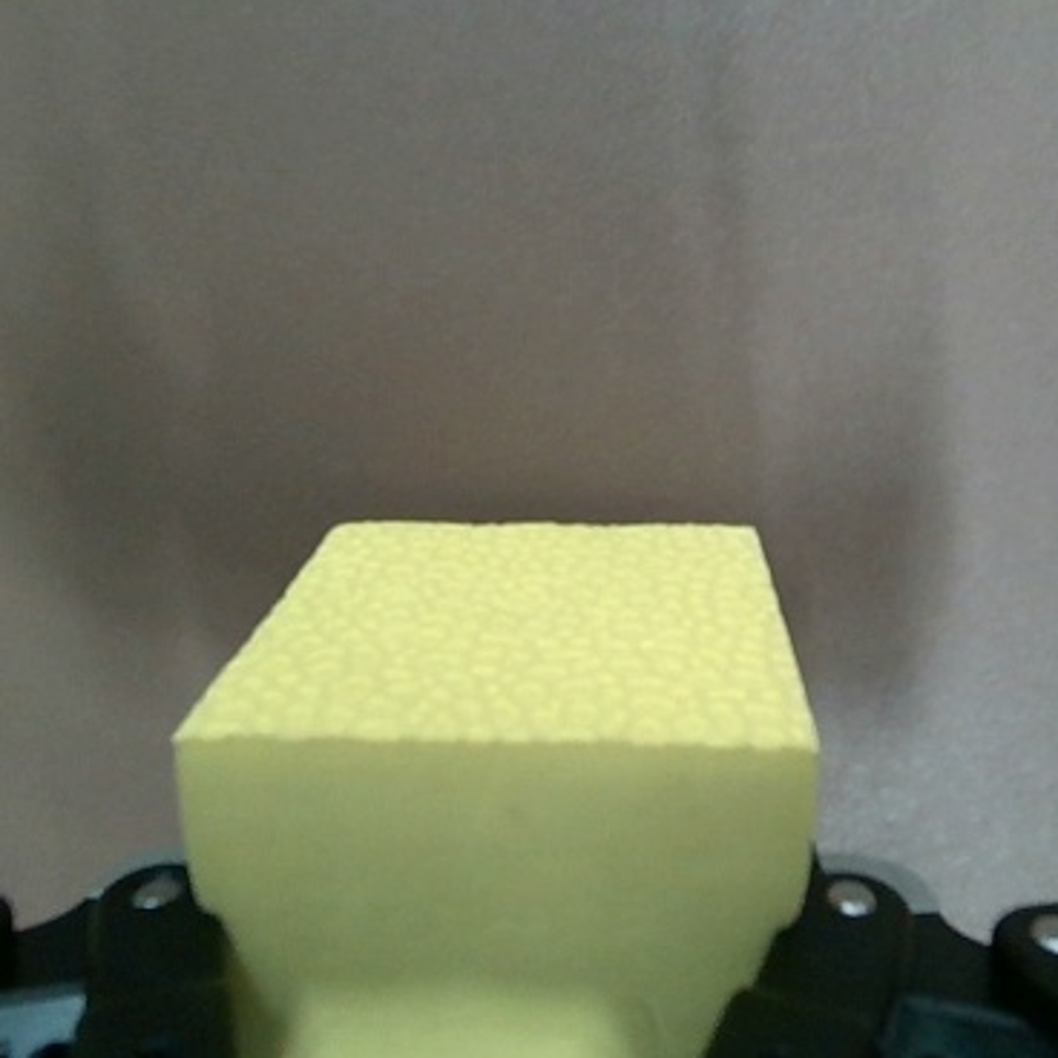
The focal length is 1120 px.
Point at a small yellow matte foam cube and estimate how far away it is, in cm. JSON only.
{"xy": [498, 771], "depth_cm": 10.1}
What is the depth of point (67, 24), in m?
0.164
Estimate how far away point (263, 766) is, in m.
0.102
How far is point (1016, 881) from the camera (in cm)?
16.6
